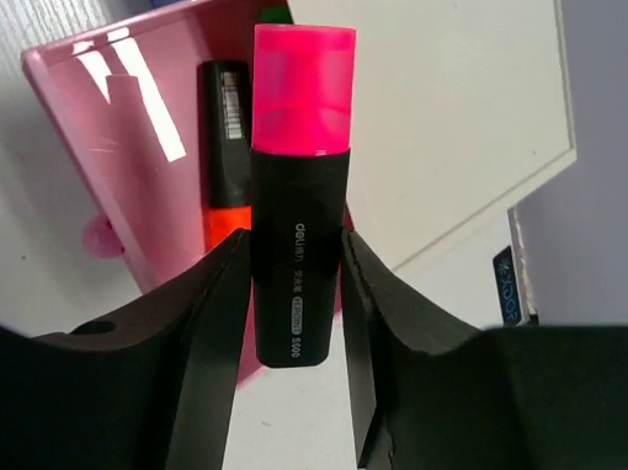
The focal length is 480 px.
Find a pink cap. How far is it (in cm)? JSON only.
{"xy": [304, 92], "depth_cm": 12.1}
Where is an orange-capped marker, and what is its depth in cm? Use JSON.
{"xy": [225, 153], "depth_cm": 24.1}
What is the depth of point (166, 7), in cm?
16.5
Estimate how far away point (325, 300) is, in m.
0.145
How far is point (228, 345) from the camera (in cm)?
11.7
